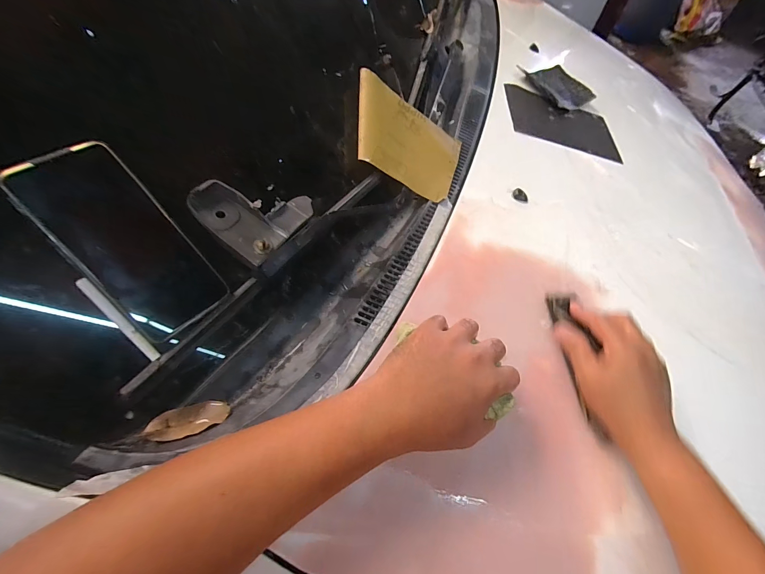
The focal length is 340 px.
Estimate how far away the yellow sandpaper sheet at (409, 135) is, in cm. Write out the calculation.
Opposite edges: (362, 68), (438, 202)
Physical size ≈ 21.5 cm
Size in the image = √((438 − 362)² + (202 − 68)²) = 154 px
Distance = focal length × physical size / size in the image = 340 × 21.5 / 154 = 47.5 cm
